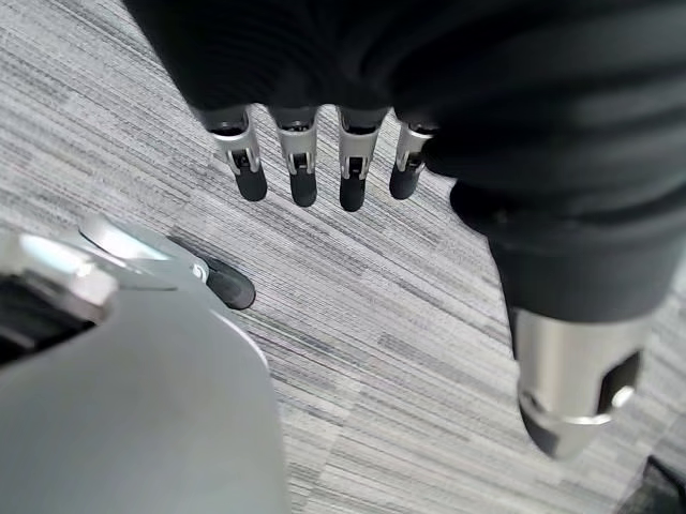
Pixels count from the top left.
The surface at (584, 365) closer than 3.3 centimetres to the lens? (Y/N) N
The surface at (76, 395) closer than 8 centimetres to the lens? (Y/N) N
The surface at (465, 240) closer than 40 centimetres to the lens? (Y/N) N
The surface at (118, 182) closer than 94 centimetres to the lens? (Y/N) Y
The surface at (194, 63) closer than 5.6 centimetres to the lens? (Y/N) N
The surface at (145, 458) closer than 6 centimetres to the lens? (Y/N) N
